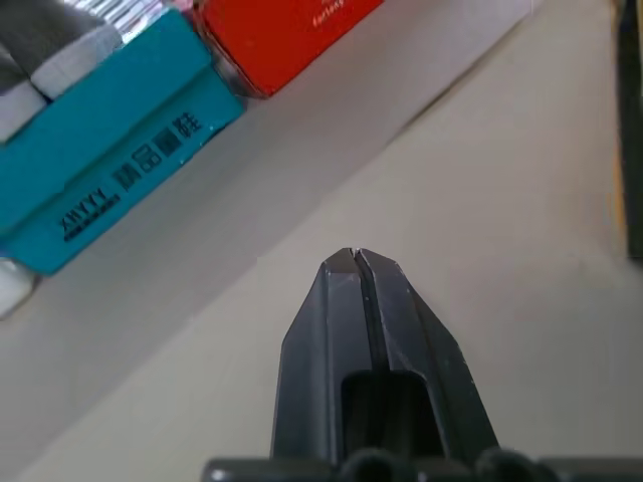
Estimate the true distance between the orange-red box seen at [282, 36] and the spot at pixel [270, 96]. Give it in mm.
45 mm
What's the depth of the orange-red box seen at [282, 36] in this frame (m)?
0.296 m
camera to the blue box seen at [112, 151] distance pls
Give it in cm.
28.7 cm
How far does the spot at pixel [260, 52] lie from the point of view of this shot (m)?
0.294 m
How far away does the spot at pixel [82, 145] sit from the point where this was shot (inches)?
10.9 in
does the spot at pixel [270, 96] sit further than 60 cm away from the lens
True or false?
false
